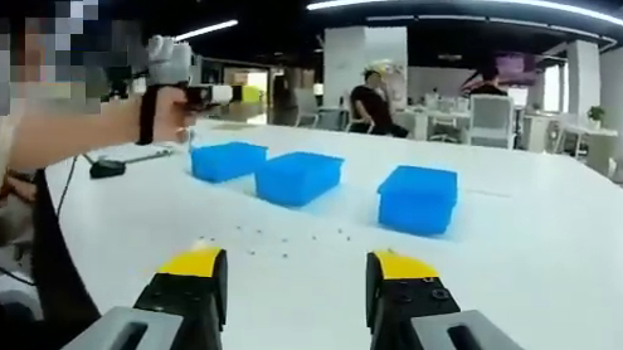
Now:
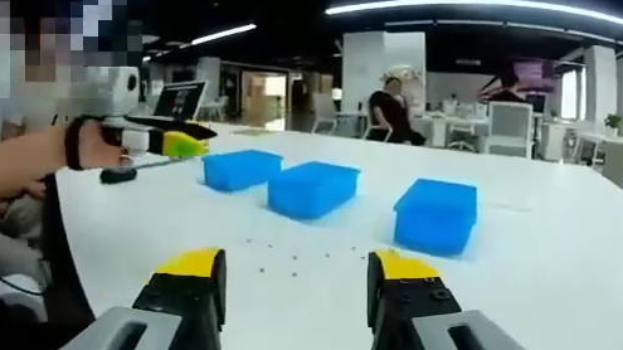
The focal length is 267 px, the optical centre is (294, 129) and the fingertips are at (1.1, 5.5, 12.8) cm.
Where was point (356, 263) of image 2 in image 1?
[343, 245]
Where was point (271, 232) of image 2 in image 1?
[259, 218]
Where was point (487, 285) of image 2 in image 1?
[470, 266]
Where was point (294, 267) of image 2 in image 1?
[284, 250]
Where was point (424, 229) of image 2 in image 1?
[407, 212]
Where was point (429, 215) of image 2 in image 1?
[412, 200]
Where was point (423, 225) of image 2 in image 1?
[405, 209]
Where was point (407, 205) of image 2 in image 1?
[389, 190]
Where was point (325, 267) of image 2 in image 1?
[313, 250]
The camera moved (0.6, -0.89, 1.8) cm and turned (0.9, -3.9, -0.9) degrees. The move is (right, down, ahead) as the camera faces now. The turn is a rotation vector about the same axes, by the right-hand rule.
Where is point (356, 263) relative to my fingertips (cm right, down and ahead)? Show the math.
Same point in image 1: (343, 245)
Lens distortion: too large to triangulate
Depth ≈ 29.5 cm
Right of the camera ≈ 7.7 cm
Down from the camera ≈ 16.7 cm
Offset = (right, down, depth) − fingertips = (7.7, 16.7, 29.5) − (1.1, 5.5, 12.8) = (6.6, 11.2, 16.7) cm
Between the fingers? no
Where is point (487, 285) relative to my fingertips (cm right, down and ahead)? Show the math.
Same point in image 1: (470, 266)
Lens distortion: too large to triangulate
Depth ≈ 21.2 cm
Right of the camera ≈ 22.8 cm
Down from the camera ≈ 18.5 cm
Offset = (right, down, depth) − fingertips = (22.8, 18.5, 21.2) − (1.1, 5.5, 12.8) = (21.7, 13.0, 8.4) cm
Between the fingers? no
